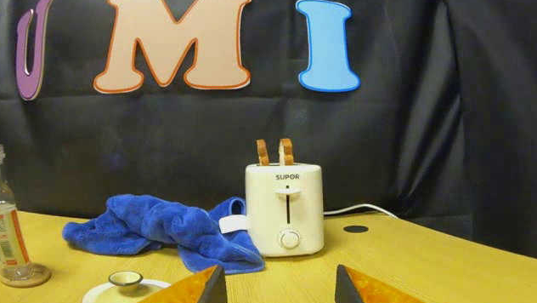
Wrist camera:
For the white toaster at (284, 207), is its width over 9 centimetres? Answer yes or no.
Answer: Yes
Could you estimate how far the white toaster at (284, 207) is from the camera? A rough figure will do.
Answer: About 17 inches
